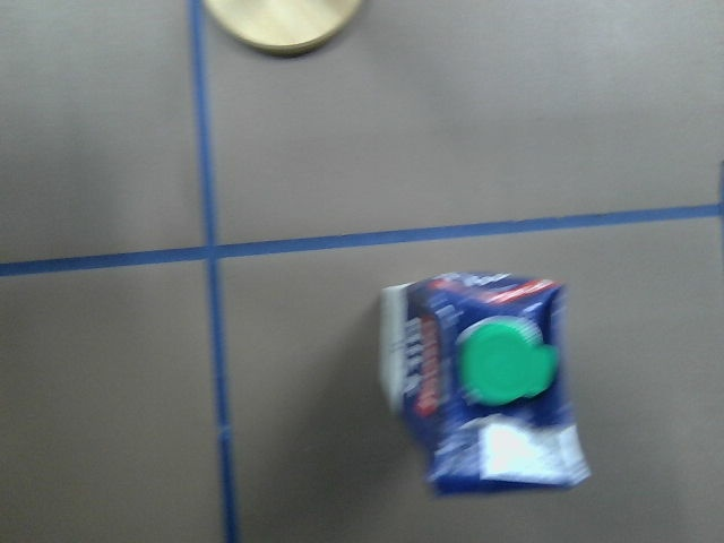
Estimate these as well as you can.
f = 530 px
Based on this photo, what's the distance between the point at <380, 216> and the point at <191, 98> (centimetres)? 17
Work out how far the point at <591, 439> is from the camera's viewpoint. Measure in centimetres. 40
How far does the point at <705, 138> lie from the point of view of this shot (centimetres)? 41
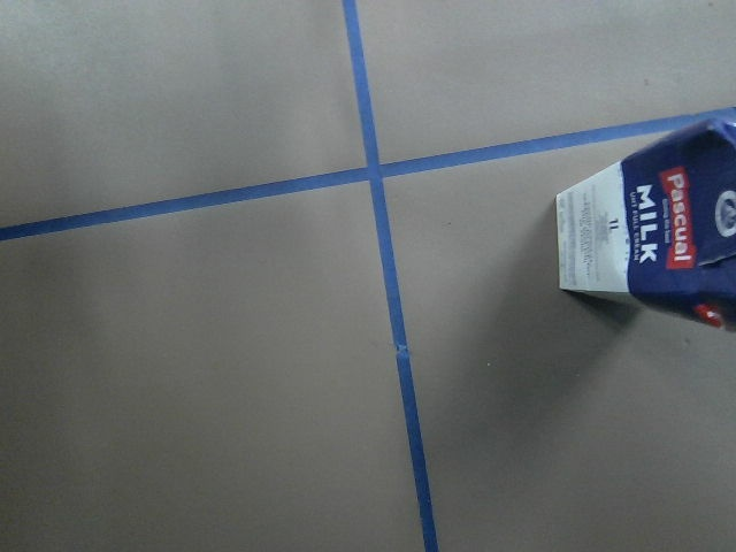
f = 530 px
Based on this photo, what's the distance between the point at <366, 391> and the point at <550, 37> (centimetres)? 29
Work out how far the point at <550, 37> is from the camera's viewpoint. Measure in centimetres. 39
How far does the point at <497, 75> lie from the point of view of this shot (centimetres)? 39
